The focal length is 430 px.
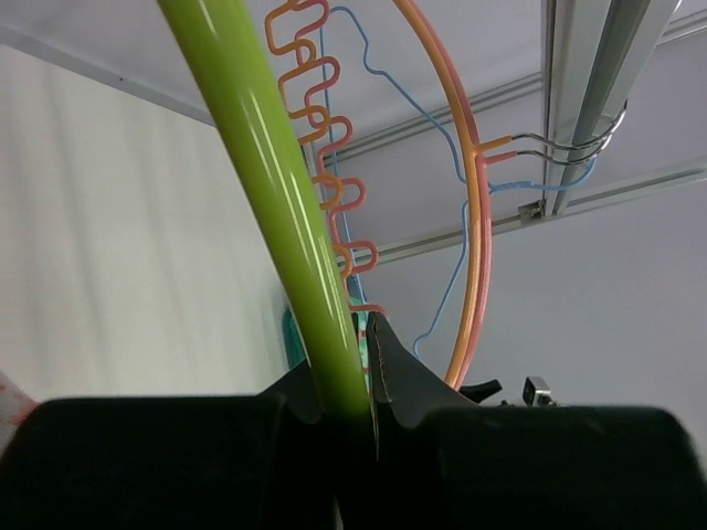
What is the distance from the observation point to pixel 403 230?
1052 millimetres

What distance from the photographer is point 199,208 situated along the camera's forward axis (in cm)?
65.7

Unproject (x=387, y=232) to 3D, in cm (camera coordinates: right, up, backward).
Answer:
(6.9, 8.2, -106.9)

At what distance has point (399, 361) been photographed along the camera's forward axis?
0.097 metres

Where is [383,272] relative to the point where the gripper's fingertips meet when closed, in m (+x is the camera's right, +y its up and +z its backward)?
(0.060, 0.003, -0.925)

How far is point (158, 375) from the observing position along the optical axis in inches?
20.41

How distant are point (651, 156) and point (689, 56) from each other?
0.642 ft

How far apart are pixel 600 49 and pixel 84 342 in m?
0.500

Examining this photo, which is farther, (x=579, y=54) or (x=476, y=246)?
(x=476, y=246)

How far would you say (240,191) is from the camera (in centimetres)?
76.5

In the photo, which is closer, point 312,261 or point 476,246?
point 312,261

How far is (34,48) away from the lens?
484mm

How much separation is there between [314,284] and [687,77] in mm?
1057

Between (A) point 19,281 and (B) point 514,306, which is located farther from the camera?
(B) point 514,306

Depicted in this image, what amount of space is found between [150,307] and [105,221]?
4.53 inches

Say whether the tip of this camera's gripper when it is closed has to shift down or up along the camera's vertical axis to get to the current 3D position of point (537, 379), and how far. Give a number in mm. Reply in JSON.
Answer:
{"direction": "down", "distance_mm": 157}

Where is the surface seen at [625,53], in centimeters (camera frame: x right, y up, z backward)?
(9.0, 7.2, -14.4)

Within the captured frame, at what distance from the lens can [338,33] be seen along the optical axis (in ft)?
2.049

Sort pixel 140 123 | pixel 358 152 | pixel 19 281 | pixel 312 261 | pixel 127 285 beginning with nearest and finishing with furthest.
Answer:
pixel 312 261 < pixel 19 281 < pixel 127 285 < pixel 140 123 < pixel 358 152

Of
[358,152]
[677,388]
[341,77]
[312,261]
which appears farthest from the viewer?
[358,152]

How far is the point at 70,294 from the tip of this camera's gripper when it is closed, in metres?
0.422

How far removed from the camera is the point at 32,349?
0.401 meters

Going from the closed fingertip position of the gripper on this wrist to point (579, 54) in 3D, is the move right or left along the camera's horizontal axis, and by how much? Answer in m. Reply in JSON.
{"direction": "right", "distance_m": 0.071}

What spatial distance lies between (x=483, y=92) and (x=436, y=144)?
0.149 metres

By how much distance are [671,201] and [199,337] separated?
2.920ft

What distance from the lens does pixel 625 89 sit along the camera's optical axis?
0.580 feet

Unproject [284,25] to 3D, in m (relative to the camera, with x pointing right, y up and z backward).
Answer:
(-0.100, 0.321, -0.572)
